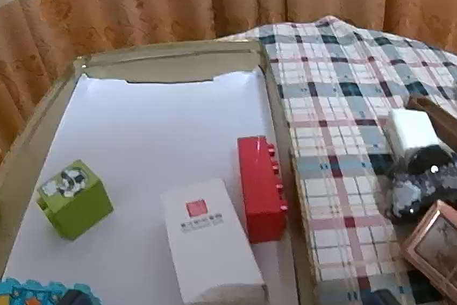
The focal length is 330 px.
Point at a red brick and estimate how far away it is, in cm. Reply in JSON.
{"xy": [261, 189], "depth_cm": 18.5}
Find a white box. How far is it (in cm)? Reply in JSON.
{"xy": [213, 255], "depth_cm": 16.4}
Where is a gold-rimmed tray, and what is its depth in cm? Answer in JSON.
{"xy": [304, 218], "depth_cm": 15.5}
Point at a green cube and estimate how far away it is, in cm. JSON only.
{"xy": [73, 200], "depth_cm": 18.9}
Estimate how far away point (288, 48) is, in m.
0.36
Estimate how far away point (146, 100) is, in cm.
29.8
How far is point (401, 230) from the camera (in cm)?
20.3
